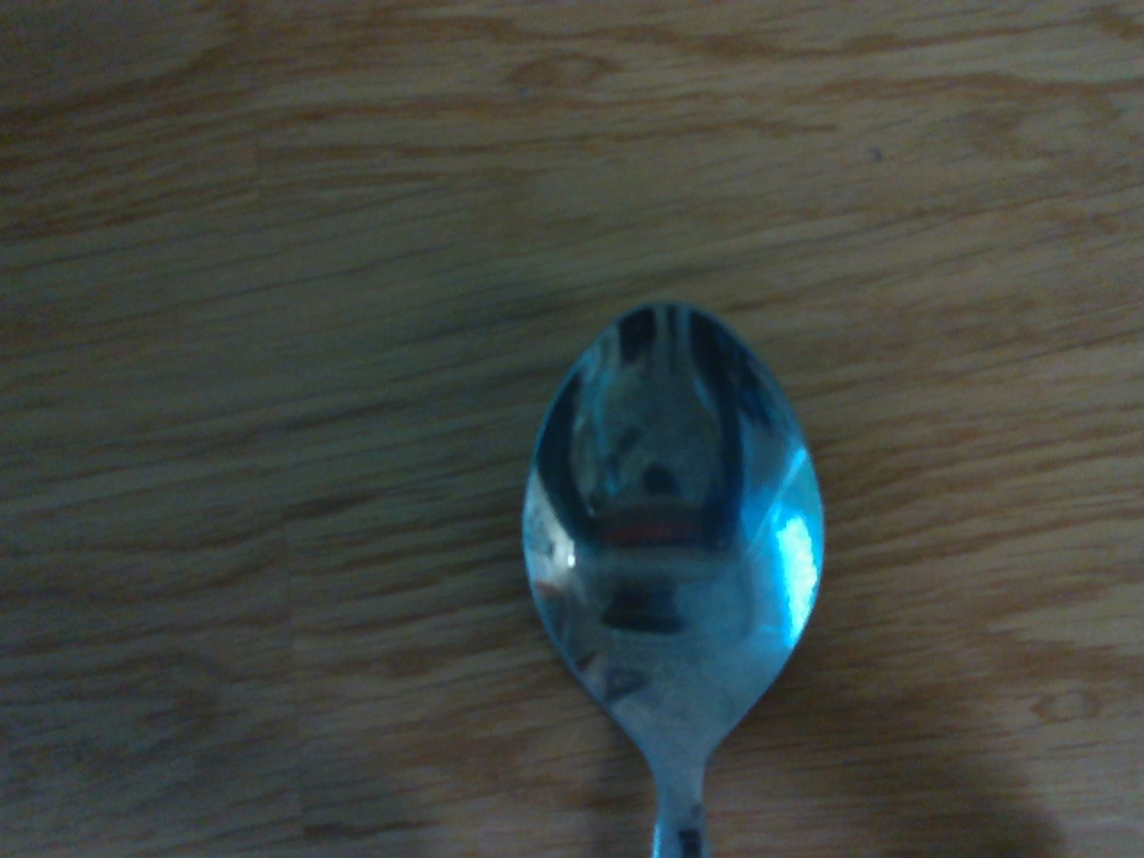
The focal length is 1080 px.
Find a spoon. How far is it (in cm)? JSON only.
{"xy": [672, 504], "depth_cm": 14.6}
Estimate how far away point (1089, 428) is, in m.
0.166
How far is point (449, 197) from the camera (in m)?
0.179
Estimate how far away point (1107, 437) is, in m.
0.165
